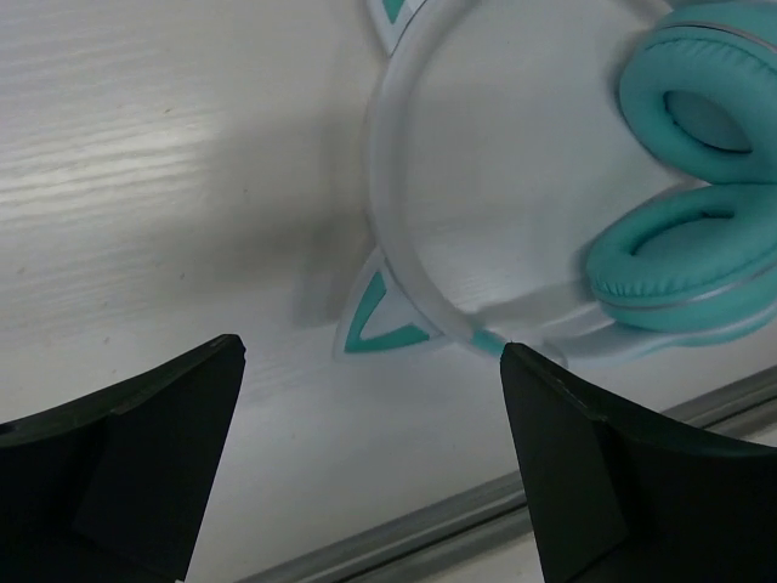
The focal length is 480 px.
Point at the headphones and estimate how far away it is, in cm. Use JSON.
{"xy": [681, 273], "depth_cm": 19.6}
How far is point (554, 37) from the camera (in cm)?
21.9
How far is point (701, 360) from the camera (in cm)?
30.3
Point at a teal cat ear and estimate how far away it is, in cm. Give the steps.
Location: (381, 322)
Edges: (336, 352), (407, 298)
Size in the image = √((407 − 336)² + (352 − 298)²) = 89 px
Physical size ≈ 3.8 cm
Distance from the camera = focal length × physical size ÷ size in the image = 480 × 3.8 ÷ 89 = 20.5 cm
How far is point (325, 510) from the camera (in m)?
0.245
